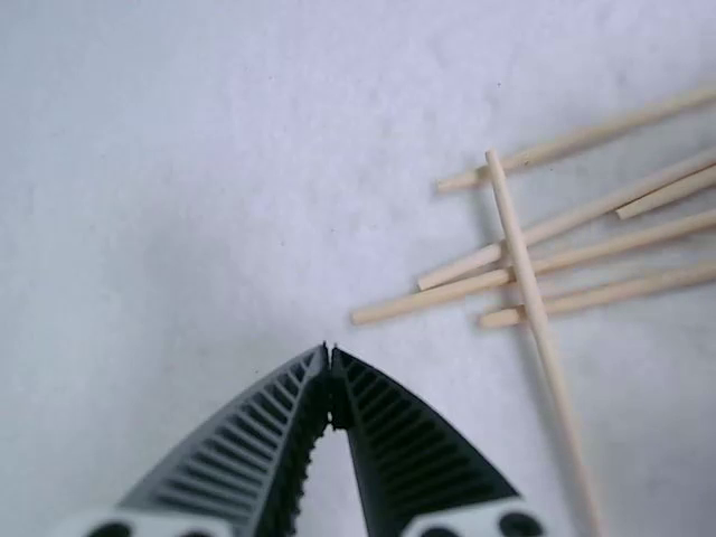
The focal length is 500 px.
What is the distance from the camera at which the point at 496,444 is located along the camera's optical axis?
6.12 inches

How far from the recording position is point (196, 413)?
186mm

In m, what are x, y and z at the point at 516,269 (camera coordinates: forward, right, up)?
(0.163, 0.051, 0.000)

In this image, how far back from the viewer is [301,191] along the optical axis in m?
0.196

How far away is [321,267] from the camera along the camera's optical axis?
0.186m

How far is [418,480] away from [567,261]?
0.098m

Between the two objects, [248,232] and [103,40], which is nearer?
[248,232]

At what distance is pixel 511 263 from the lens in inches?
6.55

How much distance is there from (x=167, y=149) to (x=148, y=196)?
22 mm

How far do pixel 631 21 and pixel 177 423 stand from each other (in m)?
0.215

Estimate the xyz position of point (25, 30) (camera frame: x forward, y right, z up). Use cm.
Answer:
(26.6, -17.6, 12.6)

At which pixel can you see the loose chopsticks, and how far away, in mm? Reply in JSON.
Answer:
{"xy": [538, 262], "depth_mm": 161}

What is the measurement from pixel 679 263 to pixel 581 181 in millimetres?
39

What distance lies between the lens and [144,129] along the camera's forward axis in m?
0.225

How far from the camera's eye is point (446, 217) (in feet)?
0.580

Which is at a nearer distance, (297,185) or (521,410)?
(521,410)

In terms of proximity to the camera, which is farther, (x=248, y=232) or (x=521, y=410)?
(x=248, y=232)

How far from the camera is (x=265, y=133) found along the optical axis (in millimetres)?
206
